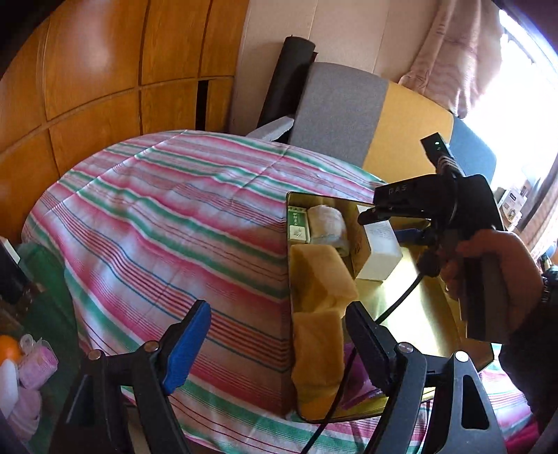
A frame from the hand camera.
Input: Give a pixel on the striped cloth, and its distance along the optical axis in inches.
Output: column 167, row 224, 11.1 inches
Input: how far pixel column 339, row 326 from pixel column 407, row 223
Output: Best guess: 11.0 inches.
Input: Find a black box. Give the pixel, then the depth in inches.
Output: This image doesn't seem to have a black box in it.
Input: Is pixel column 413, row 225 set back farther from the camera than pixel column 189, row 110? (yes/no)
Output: No.
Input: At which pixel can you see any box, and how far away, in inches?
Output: column 379, row 250, 9.2 inches
